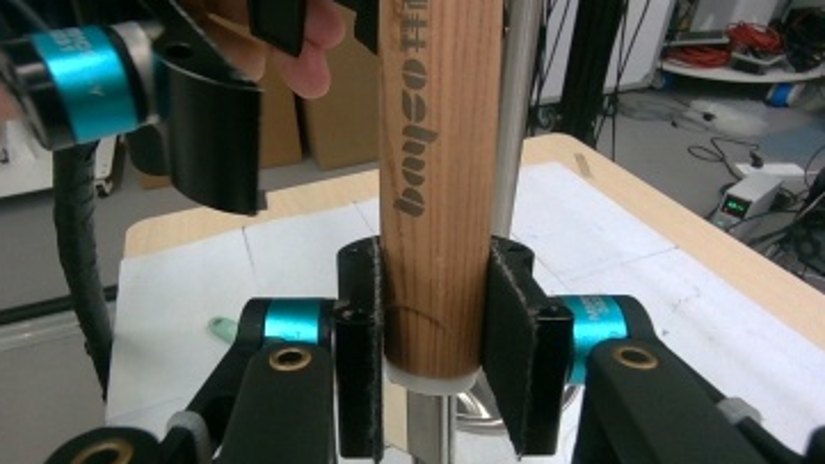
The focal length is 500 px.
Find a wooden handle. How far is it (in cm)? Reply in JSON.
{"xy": [442, 21], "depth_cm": 8.0}
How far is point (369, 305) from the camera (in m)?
0.079
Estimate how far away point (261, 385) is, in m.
0.063
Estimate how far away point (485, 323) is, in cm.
9.9
